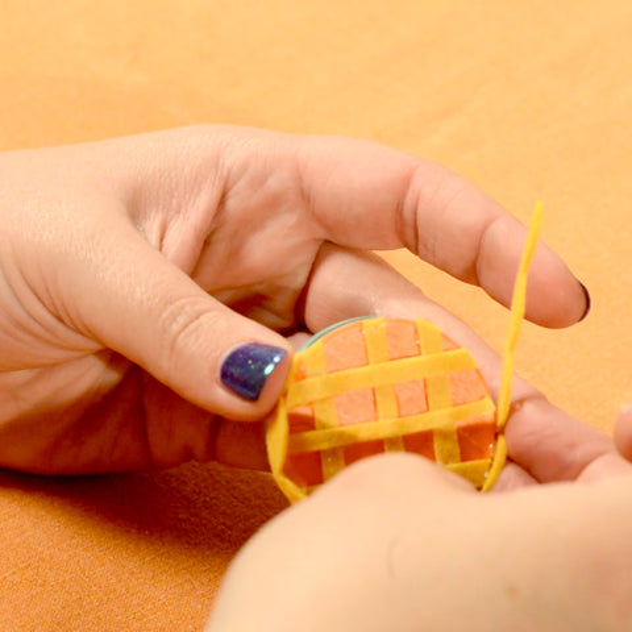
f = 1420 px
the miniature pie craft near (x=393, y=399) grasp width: 4.8 cm.
